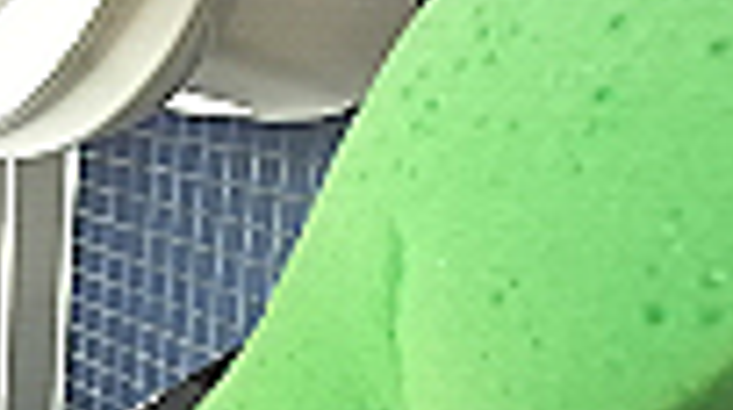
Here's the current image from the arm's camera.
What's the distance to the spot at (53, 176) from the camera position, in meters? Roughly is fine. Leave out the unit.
1.08
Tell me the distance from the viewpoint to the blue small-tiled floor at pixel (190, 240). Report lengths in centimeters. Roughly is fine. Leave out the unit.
96
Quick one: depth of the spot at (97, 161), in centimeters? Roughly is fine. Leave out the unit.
107
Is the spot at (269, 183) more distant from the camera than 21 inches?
Yes.
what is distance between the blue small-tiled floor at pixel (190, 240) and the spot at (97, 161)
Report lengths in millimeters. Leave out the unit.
251
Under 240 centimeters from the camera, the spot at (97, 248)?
Yes.
